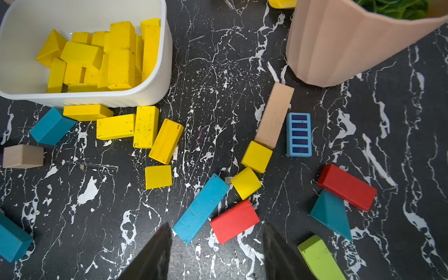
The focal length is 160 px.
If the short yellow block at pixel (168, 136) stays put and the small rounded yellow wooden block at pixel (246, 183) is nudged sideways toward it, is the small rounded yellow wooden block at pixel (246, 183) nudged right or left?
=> left
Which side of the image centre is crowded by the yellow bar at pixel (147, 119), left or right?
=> left
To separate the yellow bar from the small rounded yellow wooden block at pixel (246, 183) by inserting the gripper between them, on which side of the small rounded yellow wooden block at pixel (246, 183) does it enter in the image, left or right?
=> left
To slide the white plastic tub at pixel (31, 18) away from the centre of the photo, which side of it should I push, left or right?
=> right
